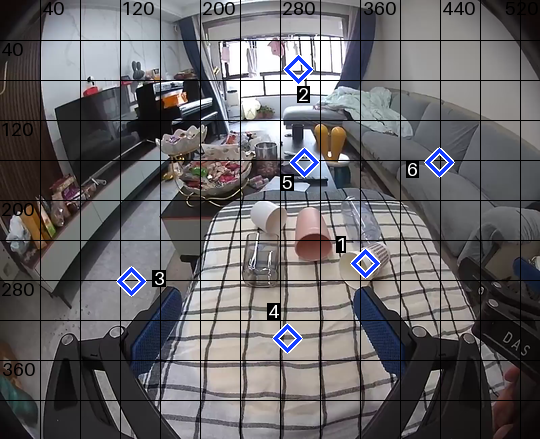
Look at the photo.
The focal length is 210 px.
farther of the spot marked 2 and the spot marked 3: The spot marked 2
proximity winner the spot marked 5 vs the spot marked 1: The spot marked 1
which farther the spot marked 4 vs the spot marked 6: The spot marked 6
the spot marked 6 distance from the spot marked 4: 1.625m
